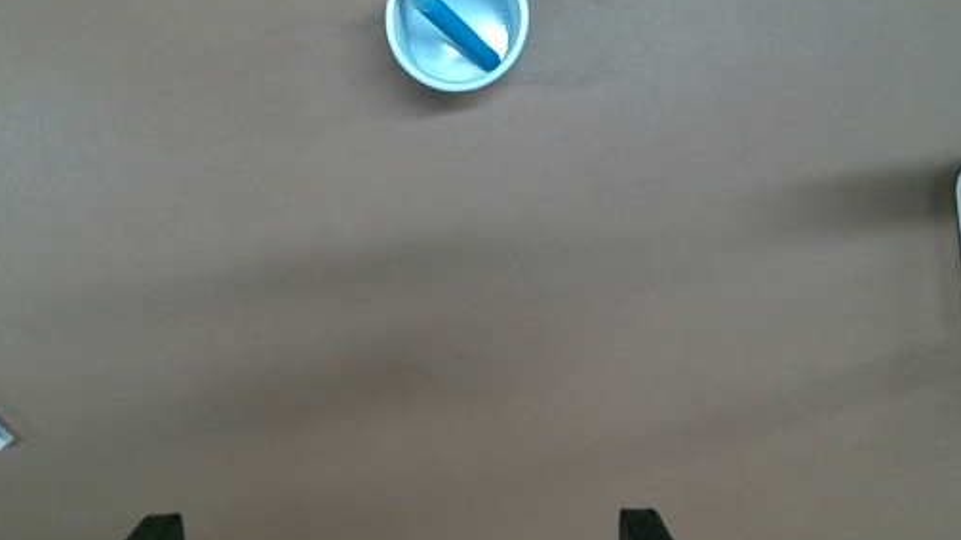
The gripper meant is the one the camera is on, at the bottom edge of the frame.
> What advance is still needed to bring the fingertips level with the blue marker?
34.8 cm
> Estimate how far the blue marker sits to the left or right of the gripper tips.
right 2.1 cm
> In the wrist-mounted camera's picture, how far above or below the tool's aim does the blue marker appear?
up 17.4 cm
